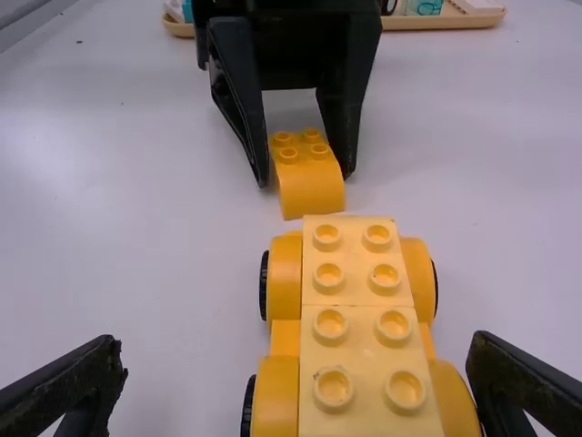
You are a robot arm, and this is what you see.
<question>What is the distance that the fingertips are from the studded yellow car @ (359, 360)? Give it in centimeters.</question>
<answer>1.7</answer>
